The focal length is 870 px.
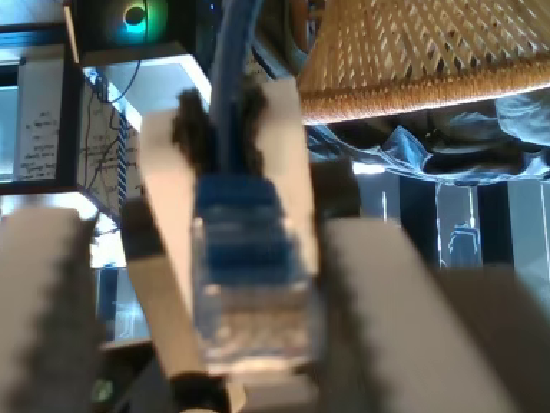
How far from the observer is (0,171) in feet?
8.496

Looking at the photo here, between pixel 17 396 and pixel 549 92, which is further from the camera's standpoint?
pixel 549 92

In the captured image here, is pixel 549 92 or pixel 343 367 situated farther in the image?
pixel 549 92

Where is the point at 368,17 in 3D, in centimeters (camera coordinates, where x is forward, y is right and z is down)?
(145.6, 15.2, -30.7)

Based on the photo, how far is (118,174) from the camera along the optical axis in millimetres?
2323

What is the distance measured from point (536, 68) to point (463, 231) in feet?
5.596

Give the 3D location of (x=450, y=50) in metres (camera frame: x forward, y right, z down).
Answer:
(1.344, 0.262, -0.232)

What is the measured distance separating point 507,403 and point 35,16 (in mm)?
2540

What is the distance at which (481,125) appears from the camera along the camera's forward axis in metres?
1.915

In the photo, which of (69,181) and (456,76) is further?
(69,181)

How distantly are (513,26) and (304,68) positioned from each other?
0.359 meters

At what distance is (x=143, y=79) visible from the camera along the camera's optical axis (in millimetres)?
1742

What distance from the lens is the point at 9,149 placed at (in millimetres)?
2604

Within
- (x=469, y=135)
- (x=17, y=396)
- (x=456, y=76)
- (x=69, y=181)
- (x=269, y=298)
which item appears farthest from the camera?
(x=469, y=135)

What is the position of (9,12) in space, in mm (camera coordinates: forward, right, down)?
(2425, -742, -541)

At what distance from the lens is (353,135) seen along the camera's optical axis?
77.32 inches

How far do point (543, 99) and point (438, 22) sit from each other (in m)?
0.465

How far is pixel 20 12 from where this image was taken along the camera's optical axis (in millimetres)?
2426

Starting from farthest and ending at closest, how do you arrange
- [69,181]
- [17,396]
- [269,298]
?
[69,181]
[269,298]
[17,396]

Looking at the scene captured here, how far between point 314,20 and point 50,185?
722mm

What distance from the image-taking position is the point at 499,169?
1.979m

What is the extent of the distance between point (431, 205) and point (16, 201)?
1.397 meters

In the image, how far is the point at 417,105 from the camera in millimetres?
1290
